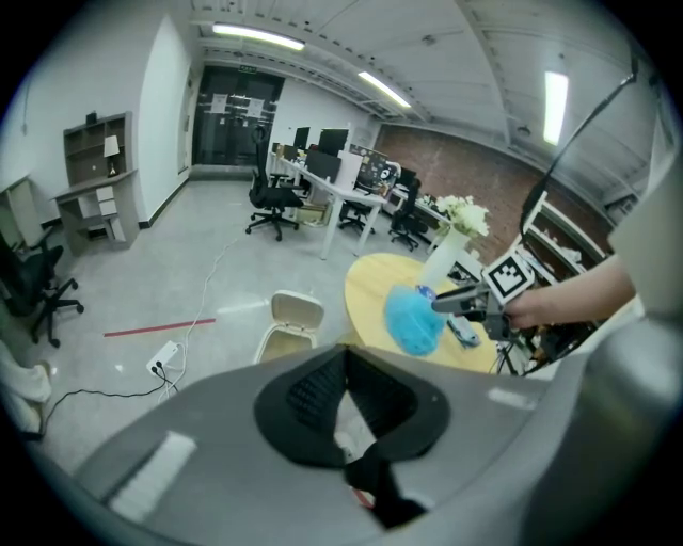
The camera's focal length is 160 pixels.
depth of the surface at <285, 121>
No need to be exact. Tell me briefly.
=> Somewhere near 3.1 metres.
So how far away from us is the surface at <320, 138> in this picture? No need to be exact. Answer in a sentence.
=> The depth is 1.6 metres.
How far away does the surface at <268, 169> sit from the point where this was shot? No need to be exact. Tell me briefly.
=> Depth: 3.5 metres.
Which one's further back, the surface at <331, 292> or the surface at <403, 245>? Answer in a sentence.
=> The farther one is the surface at <403, 245>.
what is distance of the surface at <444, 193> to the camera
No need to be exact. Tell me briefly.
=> 3.1 metres, roughly.
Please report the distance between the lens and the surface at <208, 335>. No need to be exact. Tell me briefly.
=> About 0.8 metres from the camera.
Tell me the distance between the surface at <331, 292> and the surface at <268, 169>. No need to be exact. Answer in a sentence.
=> My estimate is 3.8 metres.
